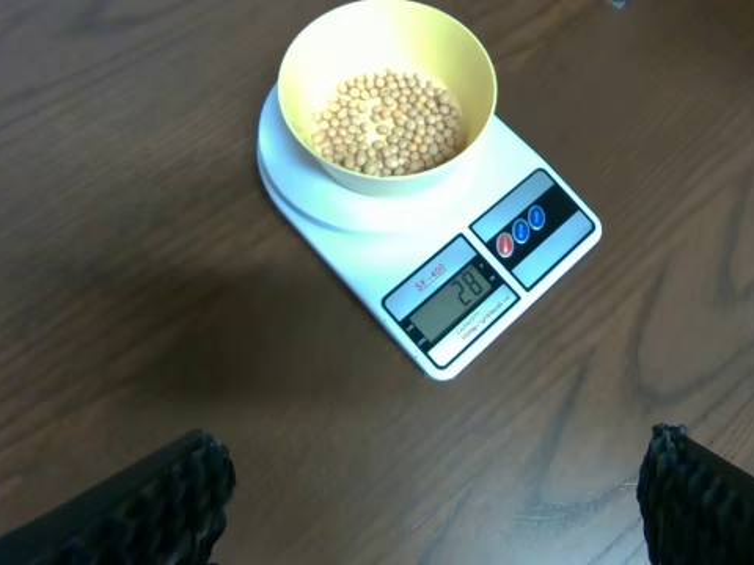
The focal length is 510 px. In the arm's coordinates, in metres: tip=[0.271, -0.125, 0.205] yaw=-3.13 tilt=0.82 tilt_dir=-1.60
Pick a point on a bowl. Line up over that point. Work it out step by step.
Bowl: at (308, 66)
Going straight down, the gripper lands at: (418, 471)
Offset right in the image ≈ -0.071 m
Offset up in the image ≈ 0.219 m
Image right, in the arm's axes = (cos(yaw), sin(yaw)) = (cos(-3.13), sin(-3.13)) = (-1.000, -0.012)
Image up, in the arm's axes = (-sin(yaw), cos(yaw)) = (0.012, -1.000)
Move = offset right × image right + offset up × image up = -0.071 × (-1.000, -0.012) + 0.219 × (0.012, -1.000) = (0.074, -0.218) m
Target = tip + move = (0.271, -0.125) + (0.074, -0.218) = (0.345, -0.343) m
Length of the move = √(0.074² + (-0.218)²) = 0.230 m
Lined up before moving (within 0.02 m)? 0.230 ≥ 0.02, so no
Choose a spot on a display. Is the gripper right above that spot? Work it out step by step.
Display: at (456, 294)
Going straight down, the gripper lands at: (418, 471)
Offset right in the image ≈ 0.020 m
Offset up in the image ≈ 0.102 m
Image right, in the arm's axes = (cos(yaw), sin(yaw)) = (cos(-3.13), sin(-3.13)) = (-1.000, -0.012)
Image up, in the arm's axes = (-sin(yaw), cos(yaw)) = (0.012, -1.000)
Move = offset right × image right + offset up × image up = 0.020 × (-1.000, -0.012) + 0.102 × (0.012, -1.000) = (-0.019, -0.102) m
Target = tip + move = (0.271, -0.125) + (-0.019, -0.102) = (0.252, -0.227) m
Length of the move = √((-0.019)² + (-0.102)²) = 0.104 m
Lined up (within 0.02 m)? 0.104 ≥ 0.02, so no
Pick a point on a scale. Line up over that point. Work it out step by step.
Scale: at (558, 237)
Going straight down, the gripper lands at: (418, 471)
Offset right in the image ≈ 0.087 m
Offset up in the image ≈ 0.144 m
Image right, in the arm's axes = (cos(yaw), sin(yaw)) = (cos(-3.13), sin(-3.13)) = (-1.000, -0.012)
Image up, in the arm's axes = (-sin(yaw), cos(yaw)) = (0.012, -1.000)
Move = offset right × image right + offset up × image up = 0.087 × (-1.000, -0.012) + 0.144 × (0.012, -1.000) = (-0.085, -0.145) m
Target = tip + move = (0.271, -0.125) + (-0.085, -0.145) = (0.186, -0.270) m
Length of the move = √((-0.085)² + (-0.145)²) = 0.168 m
Lined up before moving (within 0.02 m)? 0.168 ≥ 0.02, so no
